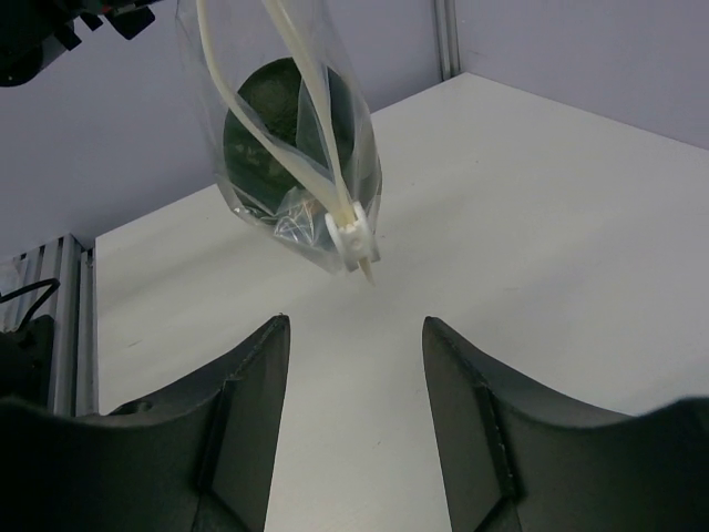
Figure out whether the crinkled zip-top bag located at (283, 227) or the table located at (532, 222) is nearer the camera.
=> the crinkled zip-top bag
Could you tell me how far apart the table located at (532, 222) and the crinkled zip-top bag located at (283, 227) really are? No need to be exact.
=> about 0.39 m
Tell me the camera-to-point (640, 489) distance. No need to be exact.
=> about 0.04 m
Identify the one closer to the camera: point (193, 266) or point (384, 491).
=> point (384, 491)
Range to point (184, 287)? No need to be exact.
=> about 0.53 m
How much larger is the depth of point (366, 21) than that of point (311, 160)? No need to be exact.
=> about 0.59 m
